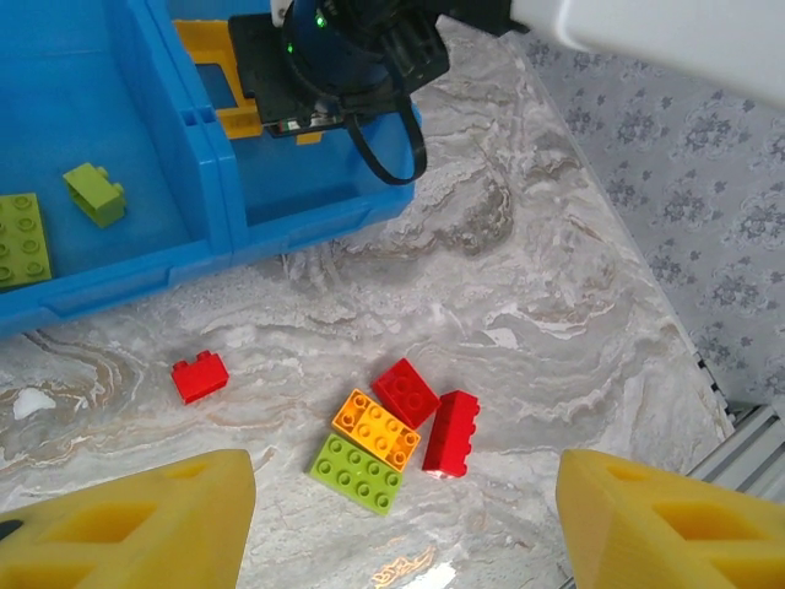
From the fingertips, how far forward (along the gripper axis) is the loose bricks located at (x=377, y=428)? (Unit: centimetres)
That'd be 21.1cm.
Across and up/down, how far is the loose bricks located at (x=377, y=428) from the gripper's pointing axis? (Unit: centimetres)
To line the gripper up with the loose bricks located at (x=377, y=428) in its own frame, it should move 2.0cm left and 17.2cm down.
